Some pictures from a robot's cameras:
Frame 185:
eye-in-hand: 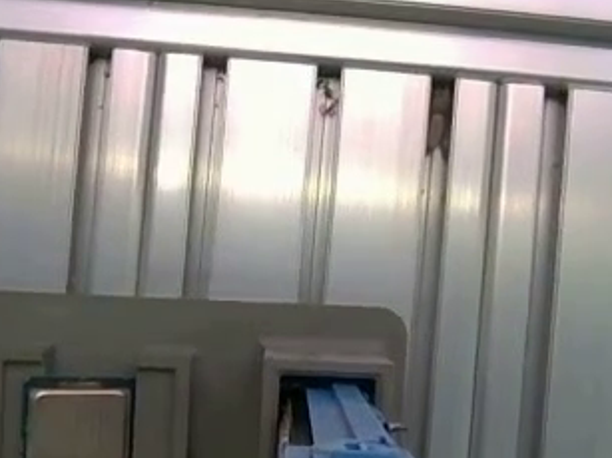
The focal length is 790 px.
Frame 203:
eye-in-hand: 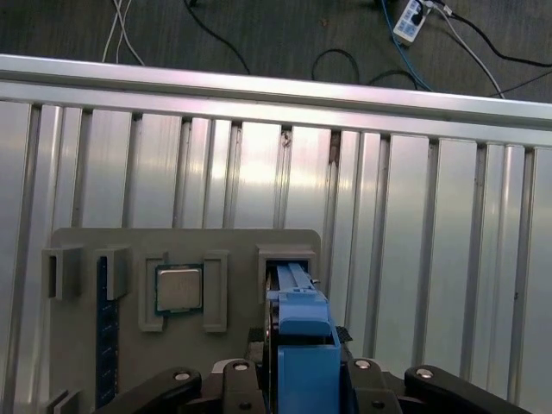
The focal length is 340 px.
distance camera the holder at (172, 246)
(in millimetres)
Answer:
approximately 259 mm
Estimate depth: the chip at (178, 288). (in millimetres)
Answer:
approximately 252 mm
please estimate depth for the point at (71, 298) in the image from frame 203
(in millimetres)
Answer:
approximately 259 mm
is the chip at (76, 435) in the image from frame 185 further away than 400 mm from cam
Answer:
no
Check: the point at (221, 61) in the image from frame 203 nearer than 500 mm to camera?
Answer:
no
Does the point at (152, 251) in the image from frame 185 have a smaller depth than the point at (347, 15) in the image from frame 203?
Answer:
yes
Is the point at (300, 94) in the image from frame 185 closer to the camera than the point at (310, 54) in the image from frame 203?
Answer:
yes
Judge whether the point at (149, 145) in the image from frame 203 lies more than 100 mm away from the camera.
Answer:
yes
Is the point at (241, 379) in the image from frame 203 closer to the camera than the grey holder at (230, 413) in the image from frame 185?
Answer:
yes
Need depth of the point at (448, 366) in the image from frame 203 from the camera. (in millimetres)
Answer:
approximately 273 mm
